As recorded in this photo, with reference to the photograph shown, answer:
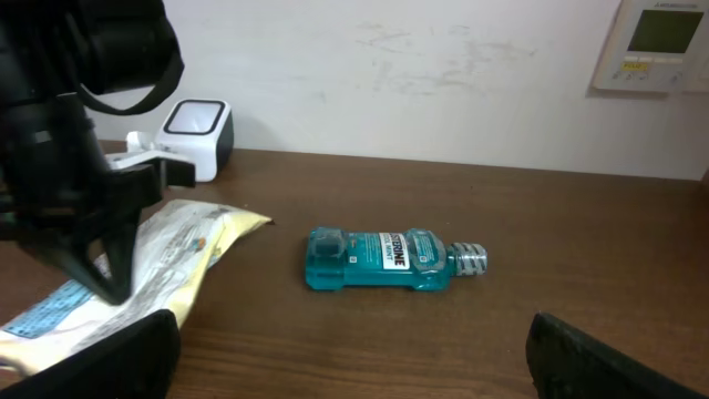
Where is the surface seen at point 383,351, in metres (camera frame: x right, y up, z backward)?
(0.026, -0.122, -0.286)

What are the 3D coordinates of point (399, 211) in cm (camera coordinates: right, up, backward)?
(6.3, -1.7, -47.6)

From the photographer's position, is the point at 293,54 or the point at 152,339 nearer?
the point at 152,339

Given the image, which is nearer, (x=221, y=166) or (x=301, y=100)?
(x=221, y=166)

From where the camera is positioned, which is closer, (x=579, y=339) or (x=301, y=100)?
(x=579, y=339)

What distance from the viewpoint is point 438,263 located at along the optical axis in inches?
13.04

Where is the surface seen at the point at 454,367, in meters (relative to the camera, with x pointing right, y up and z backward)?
(0.080, -0.130, -0.276)

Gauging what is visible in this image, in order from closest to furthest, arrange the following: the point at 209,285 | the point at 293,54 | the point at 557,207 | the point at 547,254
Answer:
the point at 209,285, the point at 547,254, the point at 557,207, the point at 293,54

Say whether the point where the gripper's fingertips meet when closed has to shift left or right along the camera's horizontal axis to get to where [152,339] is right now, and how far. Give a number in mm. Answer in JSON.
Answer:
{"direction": "left", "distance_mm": 46}

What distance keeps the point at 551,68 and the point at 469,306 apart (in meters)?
0.412

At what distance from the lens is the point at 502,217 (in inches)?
18.64

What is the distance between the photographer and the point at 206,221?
350 millimetres

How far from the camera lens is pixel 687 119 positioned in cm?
56.4

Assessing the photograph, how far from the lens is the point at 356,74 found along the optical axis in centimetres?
56.6

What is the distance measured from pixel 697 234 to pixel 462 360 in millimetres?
412

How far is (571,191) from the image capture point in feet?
1.812

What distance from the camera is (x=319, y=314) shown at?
1.037ft

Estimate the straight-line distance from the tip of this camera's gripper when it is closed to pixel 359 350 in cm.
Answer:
21.0

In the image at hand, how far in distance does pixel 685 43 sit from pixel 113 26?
69.7cm

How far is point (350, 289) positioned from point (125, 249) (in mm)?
192

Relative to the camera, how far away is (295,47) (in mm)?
551

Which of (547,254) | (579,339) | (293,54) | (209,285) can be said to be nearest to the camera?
(579,339)

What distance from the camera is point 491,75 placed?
21.75 inches

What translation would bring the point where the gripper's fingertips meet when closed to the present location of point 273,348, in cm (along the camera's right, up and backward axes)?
(-6.2, -8.4, -18.8)

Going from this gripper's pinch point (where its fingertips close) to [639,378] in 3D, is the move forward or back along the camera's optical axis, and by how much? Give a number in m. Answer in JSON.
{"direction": "back", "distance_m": 0.034}

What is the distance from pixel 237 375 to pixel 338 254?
0.126m

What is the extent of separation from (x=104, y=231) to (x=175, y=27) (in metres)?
0.420
